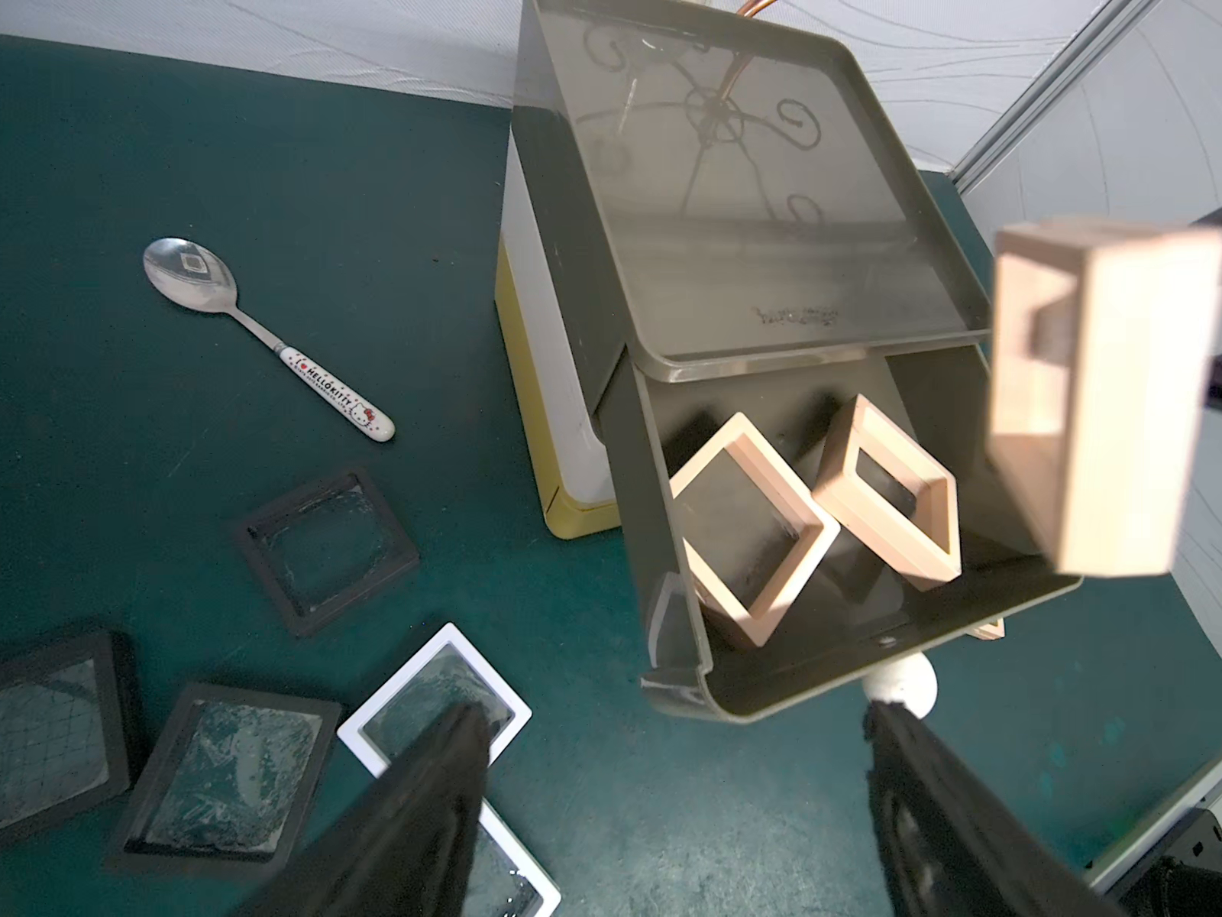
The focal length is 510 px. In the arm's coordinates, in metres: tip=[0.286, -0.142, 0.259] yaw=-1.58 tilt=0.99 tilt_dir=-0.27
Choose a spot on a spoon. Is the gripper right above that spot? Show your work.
Spoon: at (189, 272)
Where the gripper would land: (527, 727)
Error right in the image: about -0.232 m
Error up in the image: about 0.230 m
Image right, in the arm's axes = (cos(yaw), sin(yaw)) = (cos(-1.58), sin(-1.58)) = (-0.009, -1.000)
Image up, in the arm's axes = (-sin(yaw), cos(yaw)) = (1.000, -0.009)
Move = error right * image right + error up * image up = -0.232 * (-0.009, -1.000) + 0.230 * (1.000, -0.009) = (0.232, 0.230) m
Goal = tip + move = (0.286, -0.142) + (0.232, 0.230) = (0.518, 0.088) m
Length of the move = sqrt(0.232^2 + 0.230^2) = 0.327 m
Lined up (within 0.02 m)? 0.327 >= 0.02, so no
